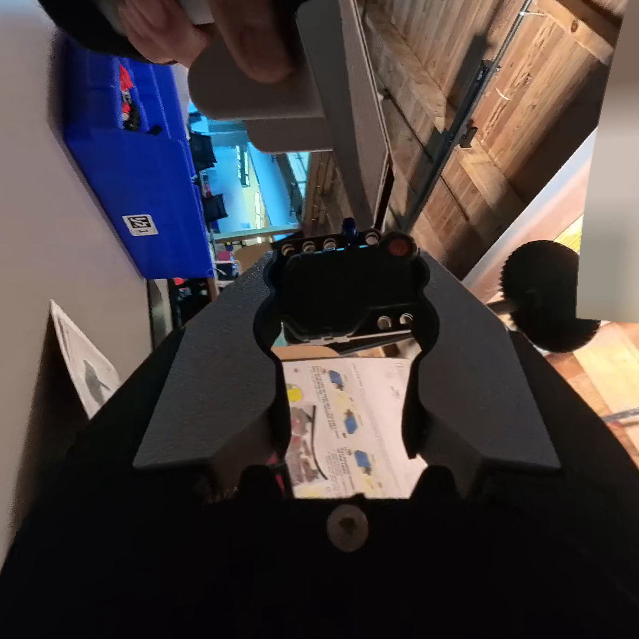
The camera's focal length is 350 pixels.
Which one is more in the foreground, point [340, 100] or the studded lego assembly seen at [344, 288]?
A: the studded lego assembly seen at [344, 288] B: point [340, 100]
-> B
Which one is more in the foreground, point [397, 288] or point [198, 474]?
A: point [198, 474] B: point [397, 288]
-> A
Which one is more in the foreground, point [363, 318] or point [402, 199]?
A: point [402, 199] B: point [363, 318]
-> B
Which one is more in the foreground, point [243, 0] or point [585, 29]?
A: point [585, 29] B: point [243, 0]
-> B
Give the 3D distance separating point [340, 100] and the studded lego assembly seen at [344, 288].
A: 29 mm B: 57 mm C: 15 mm D: 110 mm
-> B
What's the as-the-crow-flies distance from point [363, 318] to point [585, 29]?
A: 10097 mm B: 5476 mm C: 2970 mm
-> C
